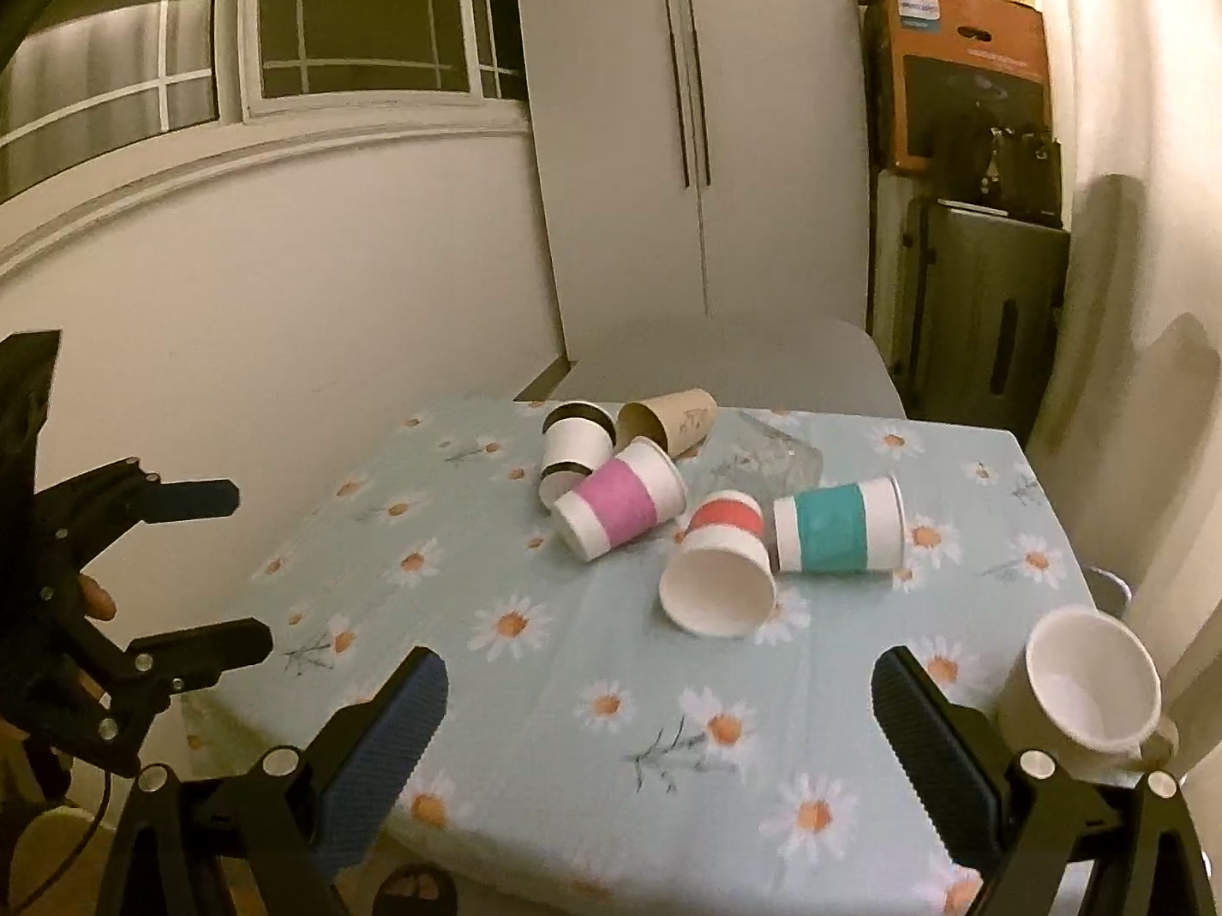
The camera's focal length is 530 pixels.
<question>what depth is the white cup seen at <1081, 691> at
Measure in mm. Tell me briefly.</question>
<answer>It's roughly 244 mm from the lens.</answer>
<question>How much jaw opening does the teal-banded cup seen at <843, 529> require in mm? Tell me briefly.</question>
<answer>I'd put it at 60 mm.</answer>
<question>Estimate depth: the teal-banded cup seen at <843, 529>. Measure in mm. Tell me briefly.</question>
<answer>Depth: 344 mm.</answer>
<question>Roughly how far is the daisy-print cloth seen at <619, 769> from the teal-banded cup seen at <843, 529> in the actual scene in mm? Tell me briefly.</question>
<answer>It comes to 212 mm.</answer>
